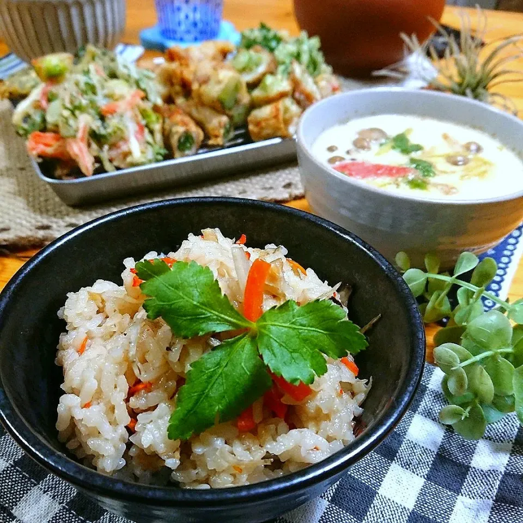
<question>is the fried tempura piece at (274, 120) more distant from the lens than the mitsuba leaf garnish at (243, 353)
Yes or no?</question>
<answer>yes</answer>
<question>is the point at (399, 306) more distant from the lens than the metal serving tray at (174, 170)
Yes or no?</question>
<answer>no</answer>
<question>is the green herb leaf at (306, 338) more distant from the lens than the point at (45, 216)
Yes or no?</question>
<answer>no</answer>
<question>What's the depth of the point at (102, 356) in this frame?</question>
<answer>Around 26.1cm.</answer>
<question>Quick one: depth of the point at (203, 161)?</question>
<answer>39.8cm.</answer>
